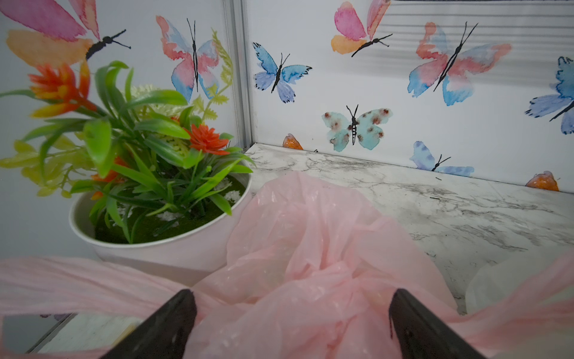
**Is it a move to the right to line the TCP up with the flower pot @ <190, 248>? True or false?**
False.

**Along the approach vector, what's the offset from the TCP to the flower pot @ <190, 248>, in m? Tell me briefly.**
0.039 m in the pointing direction.

